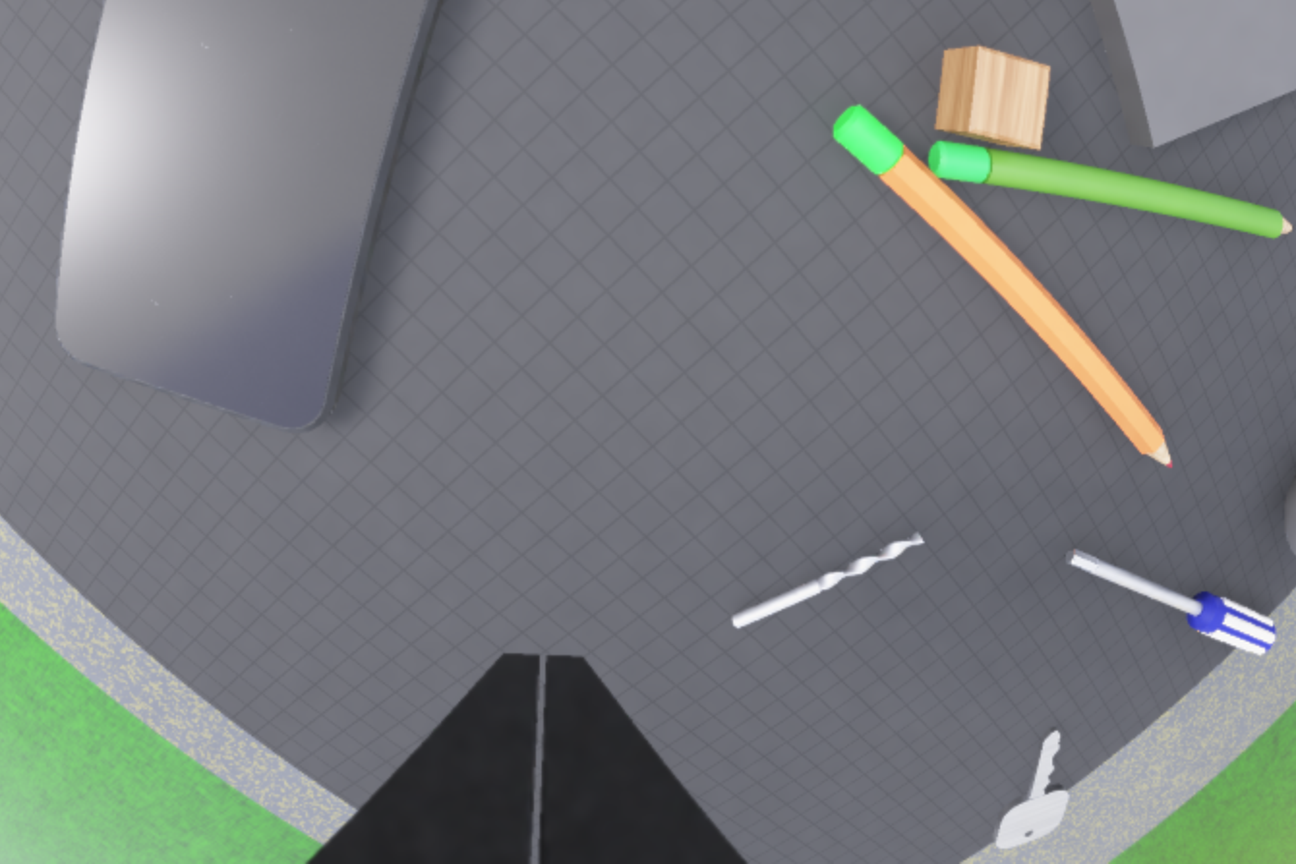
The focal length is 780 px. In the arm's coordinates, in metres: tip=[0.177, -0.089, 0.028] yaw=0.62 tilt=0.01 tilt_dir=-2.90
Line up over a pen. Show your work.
Pen: pixel (1101, 186)
Spot straight below the gripper: (552, 505)
Gap right in the picture: about 0.118 m
Gap up in the picture: about 0.084 m
Picture right, in the arm's axes = (cos(yaw), sin(yaw)) = (cos(0.62), sin(0.62)) = (0.814, 0.581)
Picture up, in the arm's axes = (-sin(yaw), cos(yaw)) = (-0.581, 0.814)
Move = gap right * picture right + gap up * picture up = 0.118 * (0.814, 0.581) + 0.084 * (-0.581, 0.814) = (0.047, 0.137) m
New position = tip + move = (0.177, -0.089) + (0.047, 0.137) = (0.224, 0.048) m
Distance to move = sqrt(0.047^2 + 0.137^2) = 0.145 m
Already lined up (within 0.02 m)? 0.145 >= 0.02, so no
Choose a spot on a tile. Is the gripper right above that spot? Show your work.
Tile: pixel (1198, 26)
Spot straight below the gripper: (552, 505)
Gap right in the picture: about 0.144 m
Gap up in the picture: about 0.127 m
Picture right, in the arm's axes = (cos(yaw), sin(yaw)) = (cos(0.62), sin(0.62)) = (0.814, 0.581)
Picture up, in the arm's axes = (-sin(yaw), cos(yaw)) = (-0.581, 0.814)
Move = gap right * picture right + gap up * picture up = 0.144 * (0.814, 0.581) + 0.127 * (-0.581, 0.814) = (0.043, 0.187) m
New position = tip + move = (0.177, -0.089) + (0.043, 0.187) = (0.220, 0.098) m
Distance to move = sqrt(0.043^2 + 0.187^2) = 0.192 m
Lined up (within 0.02 m)? 0.192 >= 0.02, so no
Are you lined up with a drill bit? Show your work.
Drill bit: pixel (819, 584)
Spot straight below the gripper: (552, 505)
Gap right in the picture: about 0.065 m
Gap up in the picture: about -0.018 m
Picture right, in the arm's axes = (cos(yaw), sin(yaw)) = (cos(0.62), sin(0.62)) = (0.814, 0.581)
Picture up, in the arm's axes = (-sin(yaw), cos(yaw)) = (-0.581, 0.814)
Move = gap right * picture right + gap up * picture up = 0.065 * (0.814, 0.581) + (-0.018) * (-0.581, 0.814) = (0.063, 0.023) m
New position = tip + move = (0.177, -0.089) + (0.063, 0.023) = (0.240, -0.066) m
Distance to move = sqrt(0.063^2 + 0.023^2) = 0.067 m
Lined up (within 0.02 m)? 0.067 >= 0.02, so no
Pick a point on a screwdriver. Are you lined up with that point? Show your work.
Screwdriver: pixel (1200, 605)
Spot straight below the gripper: (552, 505)
Gap right in the picture: about 0.200 m
Gap up in the picture: about -0.030 m
Picture right, in the arm's axes = (cos(yaw), sin(yaw)) = (cos(0.62), sin(0.62)) = (0.814, 0.581)
Picture up, in the arm's axes = (-sin(yaw), cos(yaw)) = (-0.581, 0.814)
Move = gap right * picture right + gap up * picture up = 0.200 * (0.814, 0.581) + (-0.030) * (-0.581, 0.814) = (0.180, 0.092) m
New position = tip + move = (0.177, -0.089) + (0.180, 0.092) = (0.357, 0.003) m
Distance to move = sqrt(0.180^2 + 0.092^2) = 0.202 m
Lined up (within 0.02 m)? 0.202 >= 0.02, so no
